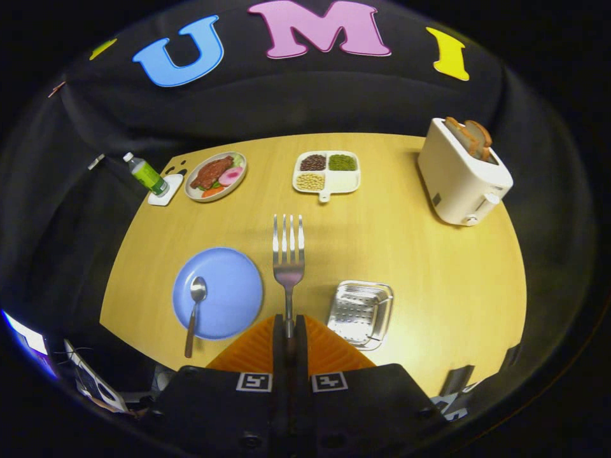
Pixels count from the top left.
(1) Tell me how far it is between the wooden table at pixel (x=421, y=254) and the silver spoon at pixel (x=194, y=305). Use cm.
Solution: It comes to 45.4 cm.
(2) Does the gap between the lens and the green bottle at pixel (x=147, y=175) exceed 110 cm? (Y/N)
Solution: N
(3) Find the distance between the green bottle at pixel (x=147, y=175) and the white toaster at pixel (x=462, y=175). Use cm.
Solution: The distance is about 80.8 cm.
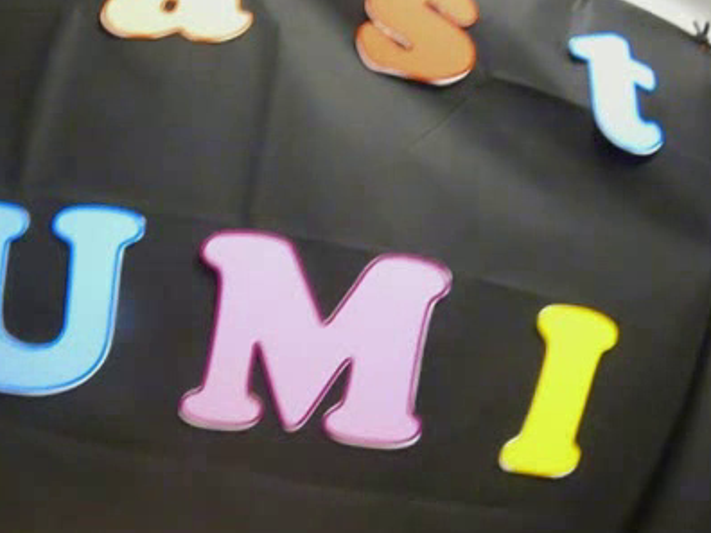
(4) Tell me how far it is between the surface at (x=372, y=60) and the surface at (x=45, y=300). Use cm.
Solution: It comes to 67.0 cm.
(5) Does the gap between the lens and the surface at (x=471, y=81) exceed 60 cm? (Y/N)
Solution: Y
(6) Find the distance between the surface at (x=471, y=81) and the surface at (x=546, y=110). Use cm.
Solution: The distance is about 13.8 cm.
